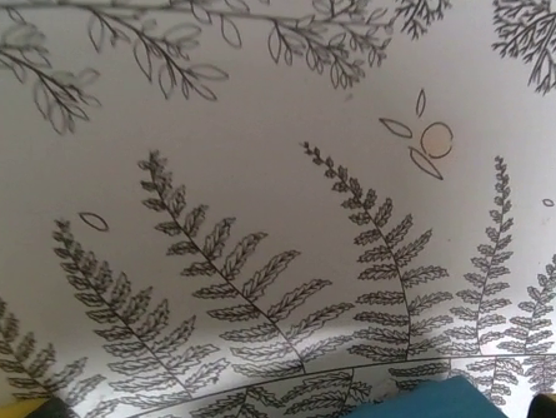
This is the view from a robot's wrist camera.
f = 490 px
**How far does the table located at (259, 129) sit from the spot at pixel (245, 200)? Answer in a sentence.**
The straight-line distance between the spot at pixel (245, 200) and the table located at (259, 129) is 1.3 cm.

**does the table located at (259, 129) sit further than 3.6 cm away from the lens
Return a boolean.**
true

**Depth of the spot at pixel (245, 200) from the viewer? Answer in a sentence.**
The camera is separated from the spot at pixel (245, 200) by 9.3 cm.

**From this vantage point, how far off is the spot at pixel (407, 416)? Answer in a sentence.**
The spot at pixel (407, 416) sits 10.3 cm from the camera.

**Give the depth of the spot at pixel (542, 406) relative to the camera. Answer in a sentence.**
Along the camera's viewing axis, the spot at pixel (542, 406) is 8.5 cm out.

**How far off is the spot at pixel (5, 391) from whoever took this picture? Answer in a sentence.**
The spot at pixel (5, 391) is at a depth of 9.0 cm.

**At what distance from the camera does the spot at pixel (226, 285) appear? Answer in a sentence.**
The camera sees the spot at pixel (226, 285) at a depth of 9.6 cm.

